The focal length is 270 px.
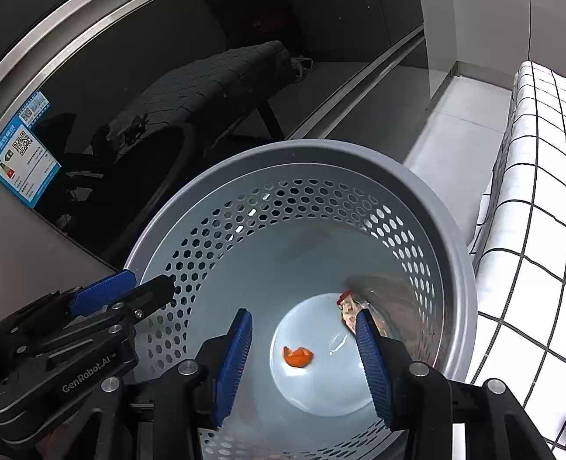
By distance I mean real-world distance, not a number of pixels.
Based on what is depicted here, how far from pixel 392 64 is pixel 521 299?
0.562 m

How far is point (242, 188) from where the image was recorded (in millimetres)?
252

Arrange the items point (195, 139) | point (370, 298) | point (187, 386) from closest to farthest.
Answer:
point (187, 386), point (195, 139), point (370, 298)

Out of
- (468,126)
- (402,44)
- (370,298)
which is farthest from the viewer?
(468,126)

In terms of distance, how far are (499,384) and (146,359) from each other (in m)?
0.240

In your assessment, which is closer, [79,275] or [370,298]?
[79,275]

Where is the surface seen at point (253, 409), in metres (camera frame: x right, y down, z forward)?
(-0.041, 0.220, 0.279)

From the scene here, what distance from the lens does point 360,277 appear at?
317 mm

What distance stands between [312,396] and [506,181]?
13.37 inches

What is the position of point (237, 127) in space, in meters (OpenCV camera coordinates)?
(-0.106, -0.237, 0.585)

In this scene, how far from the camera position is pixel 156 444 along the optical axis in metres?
0.042

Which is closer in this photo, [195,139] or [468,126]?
[195,139]

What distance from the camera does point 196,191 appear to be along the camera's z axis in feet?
0.787

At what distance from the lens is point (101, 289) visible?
6.20 inches

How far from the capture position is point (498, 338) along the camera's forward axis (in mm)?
101

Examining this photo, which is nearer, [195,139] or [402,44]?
[195,139]

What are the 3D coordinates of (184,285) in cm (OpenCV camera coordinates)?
(-10.4, 5.5, 26.3)

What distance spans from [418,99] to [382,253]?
0.672 m

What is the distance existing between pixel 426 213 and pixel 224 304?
249 millimetres

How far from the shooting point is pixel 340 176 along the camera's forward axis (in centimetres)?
21.0

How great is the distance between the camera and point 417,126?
73.7cm

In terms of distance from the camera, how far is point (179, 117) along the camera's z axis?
1.556 ft

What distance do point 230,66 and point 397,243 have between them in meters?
0.570
